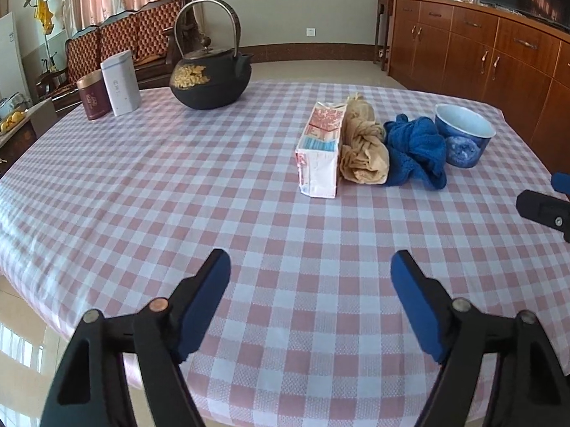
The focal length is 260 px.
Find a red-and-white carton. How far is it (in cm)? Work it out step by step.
Position in the image: (321, 152)
Endpoints: (296, 146), (339, 151)
Span in the image = √((339 - 296)² + (151 - 146)²) = 43 px
Actual span ≈ 3.6 cm
Depth = focal length × actual span / span in the image = 260 × 3.6 / 43 = 21.8 cm
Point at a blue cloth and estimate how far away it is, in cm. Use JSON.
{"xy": [418, 152], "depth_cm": 24.5}
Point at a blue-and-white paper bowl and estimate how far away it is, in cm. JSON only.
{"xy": [464, 139], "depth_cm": 24.7}
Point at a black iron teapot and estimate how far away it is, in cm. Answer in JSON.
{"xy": [209, 81], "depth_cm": 35.1}
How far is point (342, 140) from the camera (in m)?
0.266
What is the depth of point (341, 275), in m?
0.176
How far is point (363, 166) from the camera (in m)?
0.242
